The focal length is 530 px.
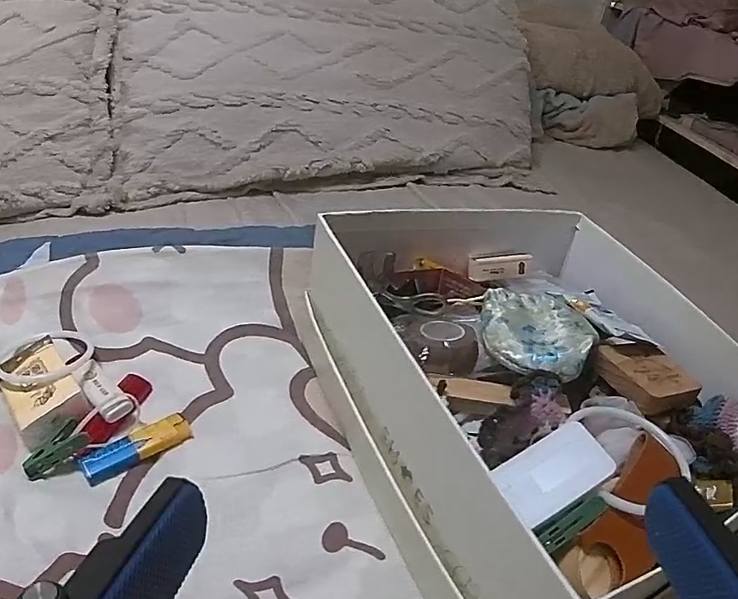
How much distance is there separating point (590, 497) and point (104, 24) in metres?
0.79

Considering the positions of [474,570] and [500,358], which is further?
[500,358]

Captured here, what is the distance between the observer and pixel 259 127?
65.9cm

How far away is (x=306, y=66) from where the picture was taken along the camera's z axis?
0.68 m

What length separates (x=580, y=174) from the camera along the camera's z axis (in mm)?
922

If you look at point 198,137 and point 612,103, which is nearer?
point 198,137

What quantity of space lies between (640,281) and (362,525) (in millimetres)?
304

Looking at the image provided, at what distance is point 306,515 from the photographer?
0.964 ft

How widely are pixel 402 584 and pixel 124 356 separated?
0.851ft

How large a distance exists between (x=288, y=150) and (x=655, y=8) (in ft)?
3.70

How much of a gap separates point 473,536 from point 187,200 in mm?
548

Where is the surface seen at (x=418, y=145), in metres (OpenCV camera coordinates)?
(0.069, -0.225, 0.743)

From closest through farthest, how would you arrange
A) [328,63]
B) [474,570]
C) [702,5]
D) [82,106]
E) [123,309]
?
[474,570] → [123,309] → [82,106] → [328,63] → [702,5]

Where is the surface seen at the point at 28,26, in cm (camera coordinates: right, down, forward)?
(-45.9, -36.6, 52.1)

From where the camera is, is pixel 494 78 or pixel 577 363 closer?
pixel 577 363

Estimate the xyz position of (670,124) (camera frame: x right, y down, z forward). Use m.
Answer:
(0.766, -0.469, 1.147)

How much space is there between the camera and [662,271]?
0.65 meters

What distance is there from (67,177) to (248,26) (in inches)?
12.45

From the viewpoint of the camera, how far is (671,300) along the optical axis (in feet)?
1.24

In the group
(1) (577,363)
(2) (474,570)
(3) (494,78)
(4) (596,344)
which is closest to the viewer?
(2) (474,570)

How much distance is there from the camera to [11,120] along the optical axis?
1.697 ft

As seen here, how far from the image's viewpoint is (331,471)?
1.073 ft

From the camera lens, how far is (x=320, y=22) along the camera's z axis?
68.6cm
